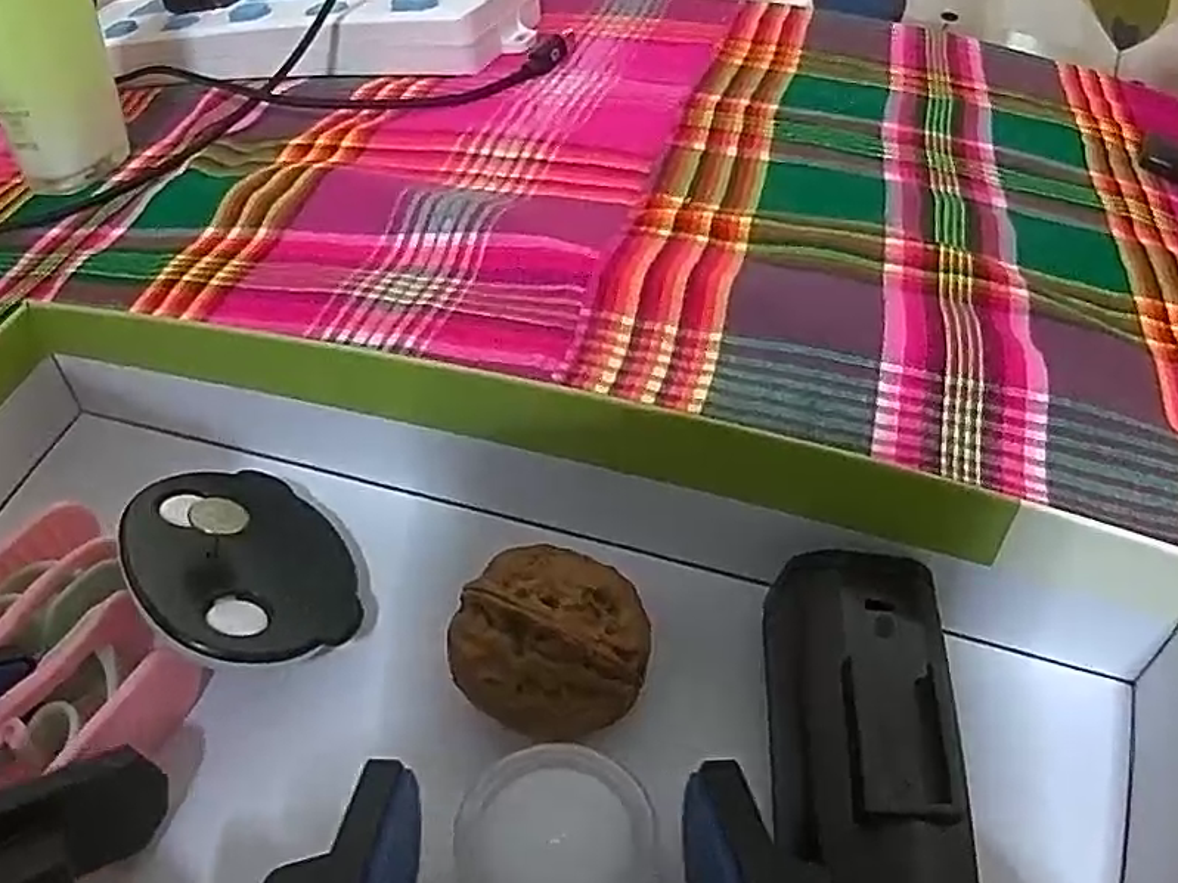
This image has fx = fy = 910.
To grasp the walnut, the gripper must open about 1 in.
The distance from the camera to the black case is 5 in.
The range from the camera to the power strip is 12 in.
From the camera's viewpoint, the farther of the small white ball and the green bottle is the green bottle.
